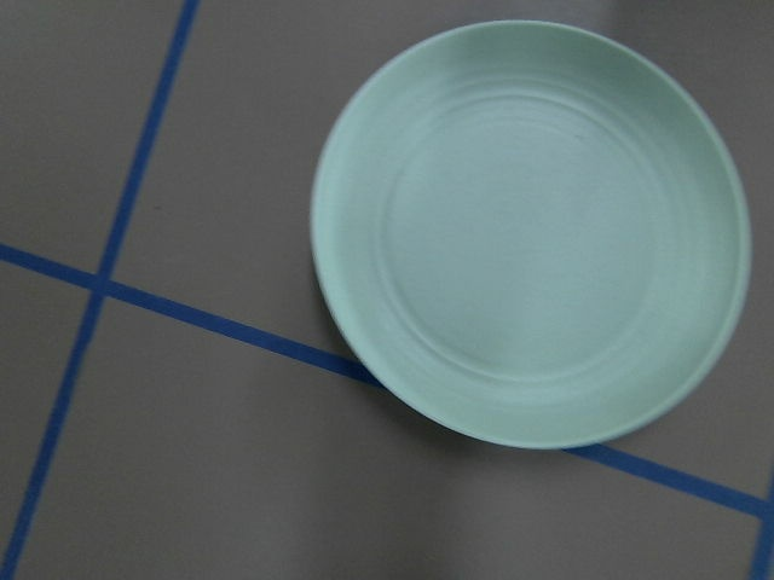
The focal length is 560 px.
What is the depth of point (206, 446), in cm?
33.4
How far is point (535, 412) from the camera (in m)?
0.30
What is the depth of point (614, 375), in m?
0.30
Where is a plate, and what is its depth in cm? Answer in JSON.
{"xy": [530, 224], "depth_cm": 32.1}
